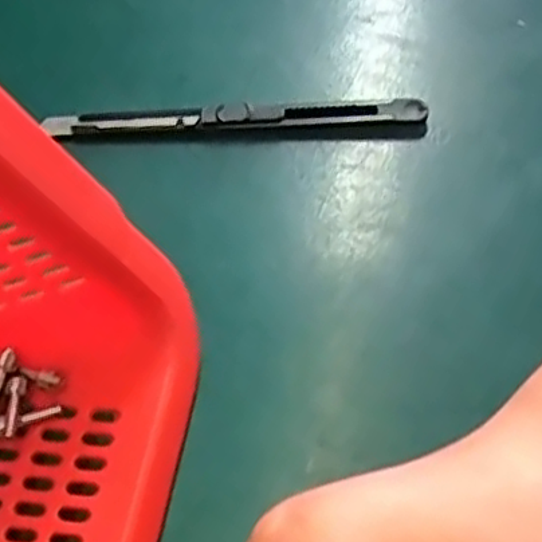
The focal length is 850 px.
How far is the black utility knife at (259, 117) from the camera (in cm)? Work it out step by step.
Edges: (42, 124), (428, 114)
Actual span parallel to the image plane ≈ 14.9 cm
Span in the image = √((428 − 42)² + (124 − 114)²) = 386 px
Depth = focal length × actual span / span in the image = 850 × 14.9 / 386 = 32.8 cm
